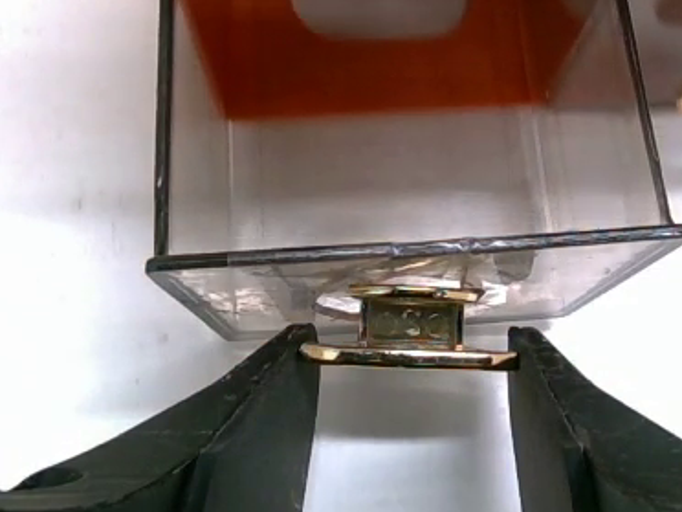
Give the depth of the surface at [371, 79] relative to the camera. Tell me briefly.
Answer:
Maybe 18.5cm.
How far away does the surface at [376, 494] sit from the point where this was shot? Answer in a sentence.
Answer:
It's roughly 15.8cm from the lens.
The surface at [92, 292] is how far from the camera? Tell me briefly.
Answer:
Approximately 17.3cm.
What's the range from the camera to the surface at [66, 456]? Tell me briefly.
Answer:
Depth: 16.2cm.
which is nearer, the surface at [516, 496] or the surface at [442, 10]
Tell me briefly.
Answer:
Should be the surface at [516, 496].
